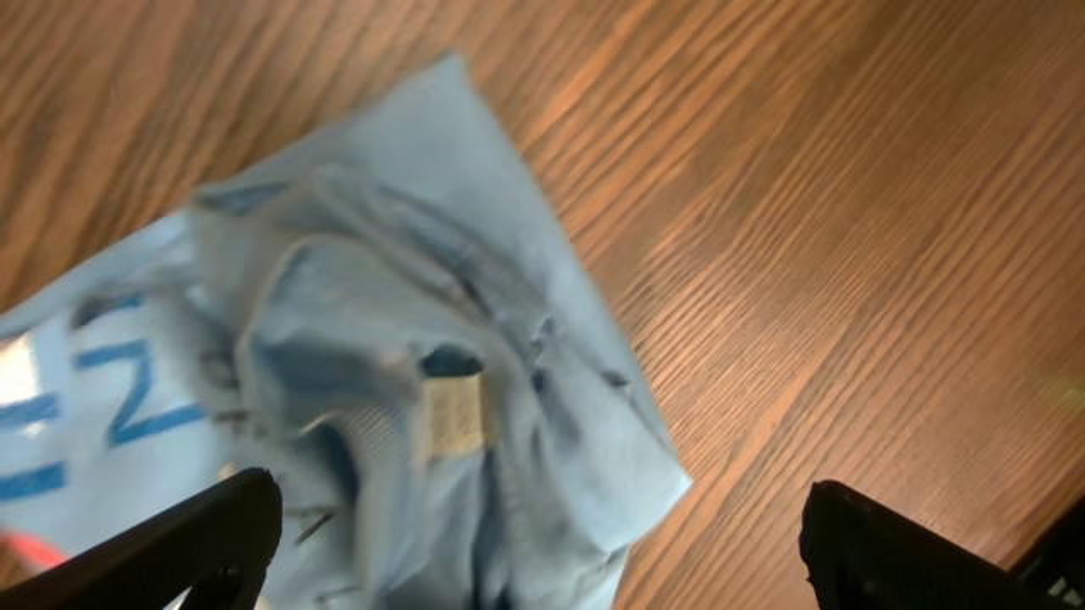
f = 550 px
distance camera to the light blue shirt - 17.3 centimetres
